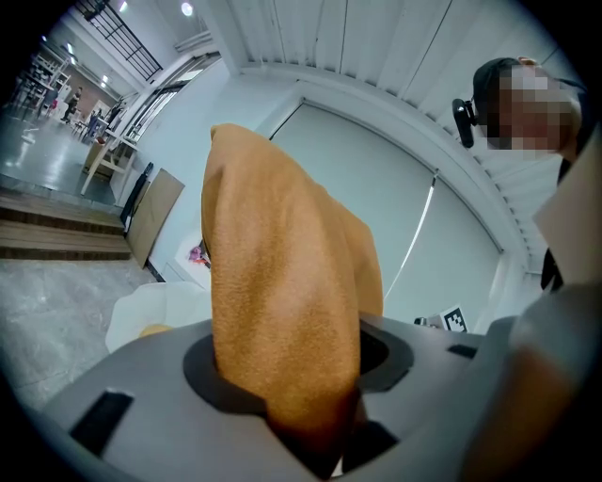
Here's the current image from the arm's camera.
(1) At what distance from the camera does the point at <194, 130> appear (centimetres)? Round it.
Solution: 119 centimetres
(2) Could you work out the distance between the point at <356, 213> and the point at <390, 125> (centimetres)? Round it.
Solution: 103 centimetres
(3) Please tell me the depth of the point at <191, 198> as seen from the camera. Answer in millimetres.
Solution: 1093 millimetres
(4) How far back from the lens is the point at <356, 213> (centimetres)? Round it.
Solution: 117 centimetres
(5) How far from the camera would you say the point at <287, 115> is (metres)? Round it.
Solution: 1.31 metres
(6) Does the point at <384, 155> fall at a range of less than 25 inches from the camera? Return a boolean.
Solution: false
